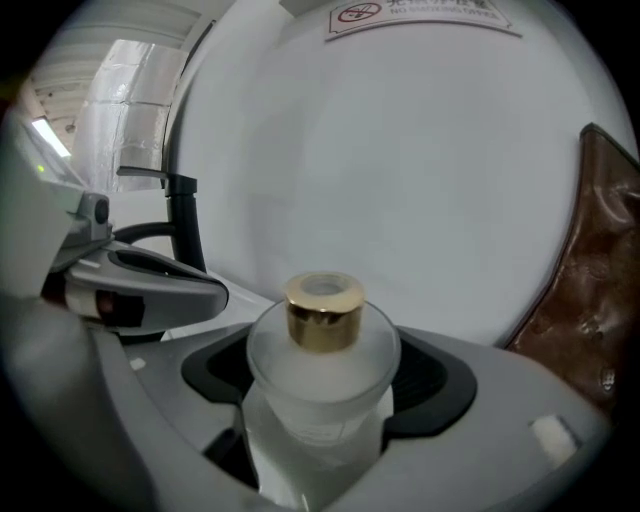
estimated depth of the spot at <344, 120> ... 0.117 m
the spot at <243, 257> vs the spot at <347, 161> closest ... the spot at <347, 161>
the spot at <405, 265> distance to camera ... 0.120 m
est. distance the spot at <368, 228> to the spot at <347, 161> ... 0.066 m
